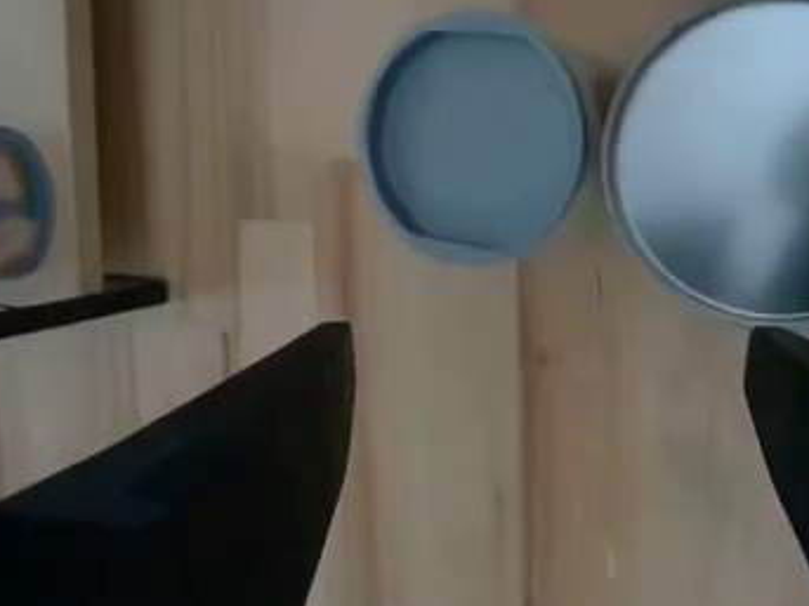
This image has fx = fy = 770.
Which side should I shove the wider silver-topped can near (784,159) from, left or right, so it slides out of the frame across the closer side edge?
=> left
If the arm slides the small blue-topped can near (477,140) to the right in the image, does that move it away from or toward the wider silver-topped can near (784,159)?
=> toward
